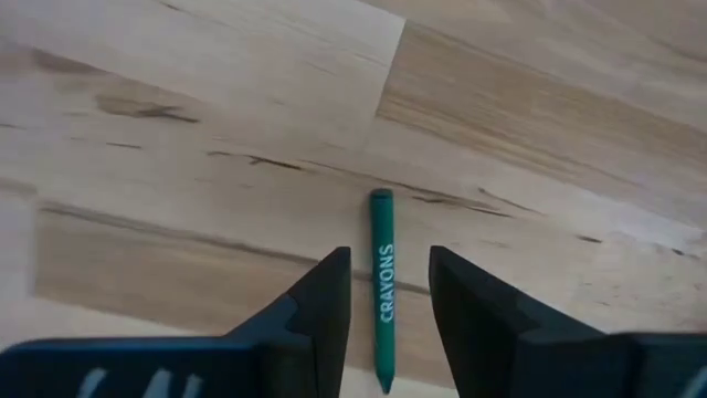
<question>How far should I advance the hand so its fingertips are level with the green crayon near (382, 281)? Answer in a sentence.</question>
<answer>Along the tool axis, the green crayon near (382, 281) sits beyond the tool tip by 2.0 centimetres.</answer>
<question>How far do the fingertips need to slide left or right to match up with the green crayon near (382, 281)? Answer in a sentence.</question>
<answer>The side offset from the fingertips to the green crayon near (382, 281) works out to 0.2 centimetres to the left.</answer>
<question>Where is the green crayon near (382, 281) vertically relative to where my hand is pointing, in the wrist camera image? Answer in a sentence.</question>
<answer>Aligning the fingers with the green crayon near (382, 281), as seen in the wrist camera, takes a vertical move of 2.0 centimetres down.</answer>
